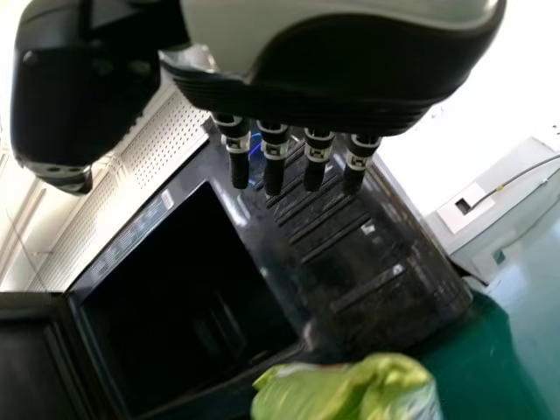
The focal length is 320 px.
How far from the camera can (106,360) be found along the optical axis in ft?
1.19

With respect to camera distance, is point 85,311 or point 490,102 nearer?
point 85,311

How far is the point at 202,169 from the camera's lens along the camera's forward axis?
30.8 centimetres

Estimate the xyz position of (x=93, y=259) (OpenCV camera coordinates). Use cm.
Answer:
(-26.4, 9.3, 37.0)

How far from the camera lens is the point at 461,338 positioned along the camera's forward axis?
0.567ft

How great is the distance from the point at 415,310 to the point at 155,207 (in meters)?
0.28

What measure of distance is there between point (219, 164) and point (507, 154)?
632mm

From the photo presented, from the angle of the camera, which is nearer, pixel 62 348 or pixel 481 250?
pixel 62 348

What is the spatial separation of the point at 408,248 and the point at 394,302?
0.04m

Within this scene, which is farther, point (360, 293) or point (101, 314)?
point (101, 314)

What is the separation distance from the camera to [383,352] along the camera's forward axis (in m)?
0.20

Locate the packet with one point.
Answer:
[350, 388]

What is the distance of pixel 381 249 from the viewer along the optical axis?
210 mm

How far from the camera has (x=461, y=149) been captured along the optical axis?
0.67 m

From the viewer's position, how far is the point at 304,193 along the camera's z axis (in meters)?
0.24

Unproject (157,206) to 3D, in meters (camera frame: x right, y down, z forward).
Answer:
(-0.147, 0.019, 0.331)

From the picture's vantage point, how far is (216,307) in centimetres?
62.1
